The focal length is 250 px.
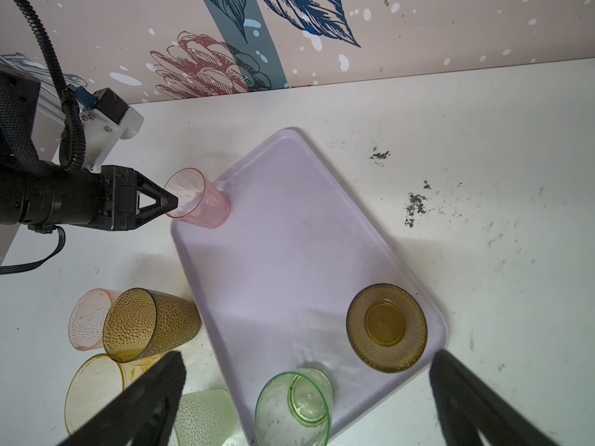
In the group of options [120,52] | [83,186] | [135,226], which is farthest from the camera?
[120,52]

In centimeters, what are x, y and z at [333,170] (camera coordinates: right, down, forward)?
(5.8, -7.9, 39.2)

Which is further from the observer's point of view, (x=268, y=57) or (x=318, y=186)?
(x=268, y=57)

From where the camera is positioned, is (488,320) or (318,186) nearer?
(488,320)

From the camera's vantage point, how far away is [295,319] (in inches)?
13.41

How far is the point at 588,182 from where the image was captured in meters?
0.284

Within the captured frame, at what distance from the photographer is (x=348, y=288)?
0.332 metres

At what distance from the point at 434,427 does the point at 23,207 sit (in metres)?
0.445

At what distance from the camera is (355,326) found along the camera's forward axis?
271 millimetres

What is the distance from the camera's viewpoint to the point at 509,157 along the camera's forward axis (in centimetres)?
31.9

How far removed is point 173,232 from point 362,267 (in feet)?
1.060

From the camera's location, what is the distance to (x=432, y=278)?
12.05 inches

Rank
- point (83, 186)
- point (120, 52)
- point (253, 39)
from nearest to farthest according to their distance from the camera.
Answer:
point (83, 186) → point (253, 39) → point (120, 52)

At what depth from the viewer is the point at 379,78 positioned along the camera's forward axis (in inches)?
16.53

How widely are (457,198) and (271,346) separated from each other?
0.310m

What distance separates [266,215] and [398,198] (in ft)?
0.656

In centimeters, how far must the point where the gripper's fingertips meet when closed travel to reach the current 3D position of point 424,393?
26.2

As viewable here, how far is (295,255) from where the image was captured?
36.8 cm

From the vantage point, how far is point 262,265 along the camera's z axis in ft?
1.243

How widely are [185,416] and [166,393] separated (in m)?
0.218

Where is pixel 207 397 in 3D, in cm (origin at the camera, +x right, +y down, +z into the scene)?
(-10.4, 19.1, 30.1)

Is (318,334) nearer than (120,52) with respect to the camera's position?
Yes

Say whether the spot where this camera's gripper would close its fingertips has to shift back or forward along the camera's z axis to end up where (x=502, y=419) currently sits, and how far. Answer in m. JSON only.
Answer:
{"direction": "back", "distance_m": 0.034}

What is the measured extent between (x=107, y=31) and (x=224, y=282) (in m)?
0.481

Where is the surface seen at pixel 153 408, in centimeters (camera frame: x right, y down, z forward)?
(-4.4, 5.3, 7.9)

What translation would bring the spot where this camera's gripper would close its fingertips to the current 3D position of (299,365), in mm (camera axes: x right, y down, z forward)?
(0, 121, 228)

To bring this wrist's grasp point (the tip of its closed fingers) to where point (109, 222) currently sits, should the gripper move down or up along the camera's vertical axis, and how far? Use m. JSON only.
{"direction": "up", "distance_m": 0.049}
